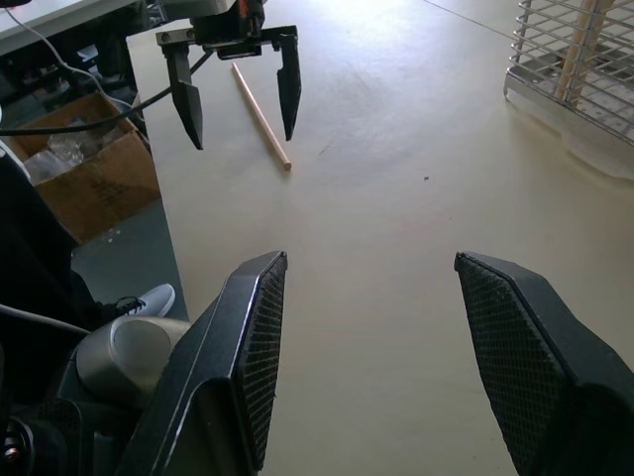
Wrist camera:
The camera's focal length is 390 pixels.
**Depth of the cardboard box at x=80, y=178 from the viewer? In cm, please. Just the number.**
116.7

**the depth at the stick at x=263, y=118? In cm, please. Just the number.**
39.0

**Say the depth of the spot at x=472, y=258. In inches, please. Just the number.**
3.8

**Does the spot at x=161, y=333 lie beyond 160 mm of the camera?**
yep

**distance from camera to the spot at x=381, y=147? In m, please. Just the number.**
0.334

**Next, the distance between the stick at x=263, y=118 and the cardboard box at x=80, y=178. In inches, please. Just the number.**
39.8

